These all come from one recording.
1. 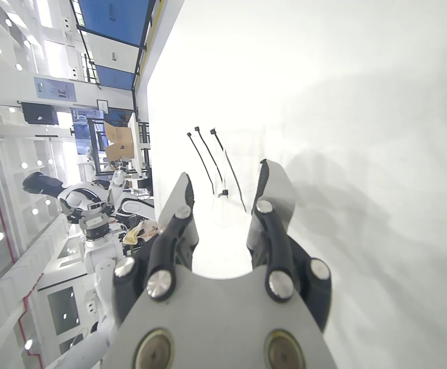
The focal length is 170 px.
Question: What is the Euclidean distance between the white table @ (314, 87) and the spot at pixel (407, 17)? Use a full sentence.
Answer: The white table @ (314, 87) and the spot at pixel (407, 17) sit about 46mm from each other.

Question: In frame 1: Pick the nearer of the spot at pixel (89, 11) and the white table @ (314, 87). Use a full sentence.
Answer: Comparing the spot at pixel (89, 11) with the white table @ (314, 87), the nearer to the camera is the white table @ (314, 87).

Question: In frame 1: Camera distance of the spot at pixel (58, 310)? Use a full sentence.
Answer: Relative to the camera, the spot at pixel (58, 310) sits at a depth of 4084mm.

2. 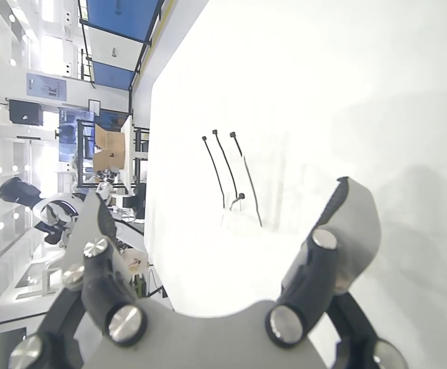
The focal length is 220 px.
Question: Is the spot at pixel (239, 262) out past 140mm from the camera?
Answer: Yes.

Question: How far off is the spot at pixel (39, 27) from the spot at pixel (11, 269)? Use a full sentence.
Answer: The distance from the spot at pixel (11, 269) to the spot at pixel (39, 27) is 5624mm.

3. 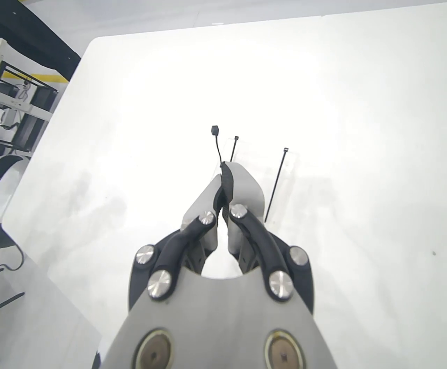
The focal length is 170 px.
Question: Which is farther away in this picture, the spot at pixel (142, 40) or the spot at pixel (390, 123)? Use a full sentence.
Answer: Of the two, the spot at pixel (142, 40) and the spot at pixel (390, 123), the farther is the spot at pixel (142, 40).

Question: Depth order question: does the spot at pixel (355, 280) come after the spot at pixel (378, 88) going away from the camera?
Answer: No.

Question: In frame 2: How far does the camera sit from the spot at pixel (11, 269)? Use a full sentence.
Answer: The scene depth at the spot at pixel (11, 269) is 4758mm.

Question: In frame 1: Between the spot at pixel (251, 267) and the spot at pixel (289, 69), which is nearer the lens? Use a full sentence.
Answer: In the depth comparison of the spot at pixel (289, 69) and the spot at pixel (251, 267), the closer one is the spot at pixel (289, 69).

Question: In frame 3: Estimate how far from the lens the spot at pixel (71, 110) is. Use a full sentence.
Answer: The scene depth at the spot at pixel (71, 110) is 411mm.

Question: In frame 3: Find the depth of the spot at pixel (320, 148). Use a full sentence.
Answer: The z-distance from the camera to the spot at pixel (320, 148) is 204mm.

